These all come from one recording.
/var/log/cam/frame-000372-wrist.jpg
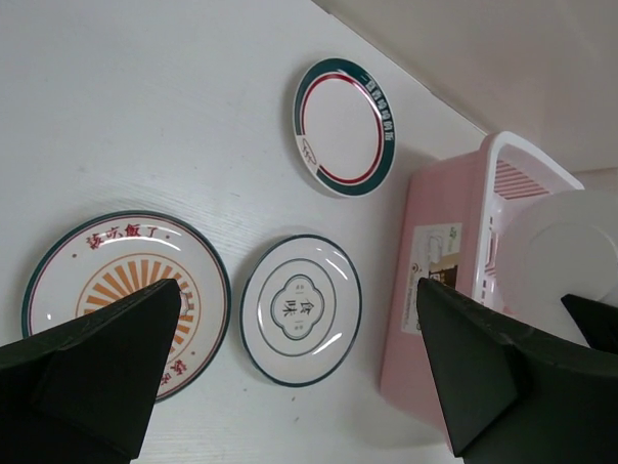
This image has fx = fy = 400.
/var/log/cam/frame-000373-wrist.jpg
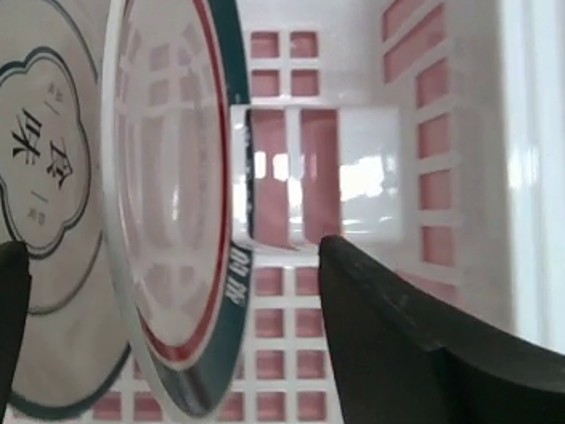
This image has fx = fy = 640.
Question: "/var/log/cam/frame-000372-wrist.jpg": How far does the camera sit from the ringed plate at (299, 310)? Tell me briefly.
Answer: Estimated at 48.4 centimeters.

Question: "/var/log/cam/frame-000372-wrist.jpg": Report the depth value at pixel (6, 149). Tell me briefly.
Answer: Depth: 31.8 centimeters.

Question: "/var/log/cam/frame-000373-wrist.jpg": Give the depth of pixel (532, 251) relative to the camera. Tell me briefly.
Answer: About 19.1 centimeters.

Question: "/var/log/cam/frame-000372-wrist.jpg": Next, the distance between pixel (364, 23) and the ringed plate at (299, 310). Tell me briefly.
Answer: Just about 39.2 centimeters.

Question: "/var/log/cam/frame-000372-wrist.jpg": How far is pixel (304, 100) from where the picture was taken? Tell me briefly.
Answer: That's 48.9 centimeters.

